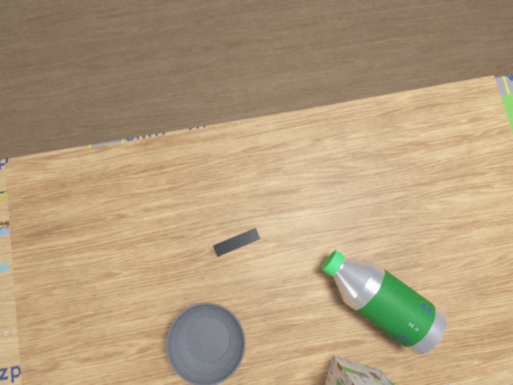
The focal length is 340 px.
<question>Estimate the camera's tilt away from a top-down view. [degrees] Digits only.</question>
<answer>9</answer>
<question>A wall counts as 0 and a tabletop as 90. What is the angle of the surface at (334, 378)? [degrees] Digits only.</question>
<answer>0</answer>
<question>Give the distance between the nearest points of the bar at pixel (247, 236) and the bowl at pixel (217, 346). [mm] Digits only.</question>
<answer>57</answer>
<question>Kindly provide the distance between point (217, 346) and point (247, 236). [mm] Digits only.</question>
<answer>141</answer>
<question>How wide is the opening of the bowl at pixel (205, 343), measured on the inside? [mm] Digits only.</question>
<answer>90</answer>
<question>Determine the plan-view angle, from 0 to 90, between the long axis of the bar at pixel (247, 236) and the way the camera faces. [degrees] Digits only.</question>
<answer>66</answer>
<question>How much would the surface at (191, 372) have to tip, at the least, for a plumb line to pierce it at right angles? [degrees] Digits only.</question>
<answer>48</answer>
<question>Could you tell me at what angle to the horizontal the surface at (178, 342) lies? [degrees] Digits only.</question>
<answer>42</answer>
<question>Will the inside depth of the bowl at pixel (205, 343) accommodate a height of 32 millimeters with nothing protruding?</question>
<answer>no</answer>
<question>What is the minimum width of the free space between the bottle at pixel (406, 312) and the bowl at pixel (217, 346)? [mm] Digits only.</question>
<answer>117</answer>
